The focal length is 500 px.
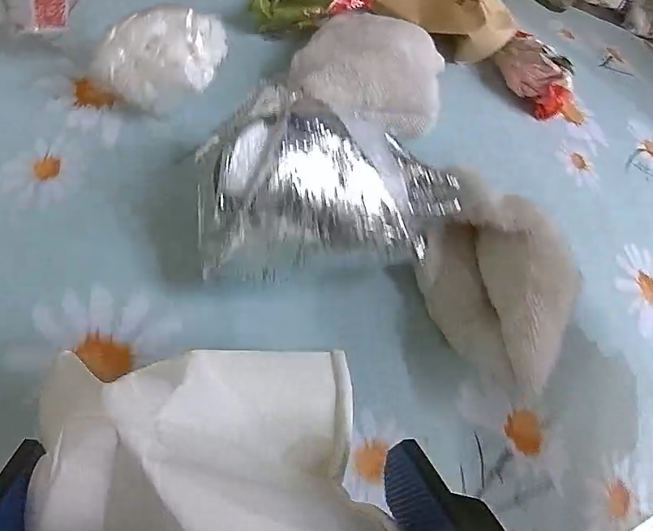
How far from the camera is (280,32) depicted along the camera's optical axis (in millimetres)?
259

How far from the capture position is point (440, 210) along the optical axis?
18.2 cm

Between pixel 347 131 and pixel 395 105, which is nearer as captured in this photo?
pixel 347 131

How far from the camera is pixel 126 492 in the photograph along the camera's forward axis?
77 millimetres

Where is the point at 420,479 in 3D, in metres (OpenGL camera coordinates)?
(0.021, -0.044, -0.098)

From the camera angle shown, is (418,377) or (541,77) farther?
(541,77)

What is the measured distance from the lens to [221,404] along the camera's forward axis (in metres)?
0.092

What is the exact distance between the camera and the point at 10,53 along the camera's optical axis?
0.679ft

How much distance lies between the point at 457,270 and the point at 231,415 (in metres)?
0.127

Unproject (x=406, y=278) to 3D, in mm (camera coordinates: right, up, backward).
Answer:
(34, -5, -212)

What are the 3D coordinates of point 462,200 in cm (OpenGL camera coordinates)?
(5.2, 2.5, -18.4)

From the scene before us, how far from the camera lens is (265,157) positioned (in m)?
0.151

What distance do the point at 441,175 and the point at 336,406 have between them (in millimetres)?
106

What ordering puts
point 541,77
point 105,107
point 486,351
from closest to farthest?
point 486,351 < point 105,107 < point 541,77

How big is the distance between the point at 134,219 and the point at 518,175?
0.205 metres

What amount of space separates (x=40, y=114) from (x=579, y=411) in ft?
0.943

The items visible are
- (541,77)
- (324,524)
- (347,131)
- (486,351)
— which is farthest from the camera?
(541,77)

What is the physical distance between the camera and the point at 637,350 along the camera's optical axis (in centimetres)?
24.5

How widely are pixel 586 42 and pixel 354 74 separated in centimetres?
33.6

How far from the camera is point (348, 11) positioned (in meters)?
0.248

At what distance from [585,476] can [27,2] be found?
0.338 m

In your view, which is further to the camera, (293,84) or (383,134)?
(293,84)

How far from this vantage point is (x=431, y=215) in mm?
178
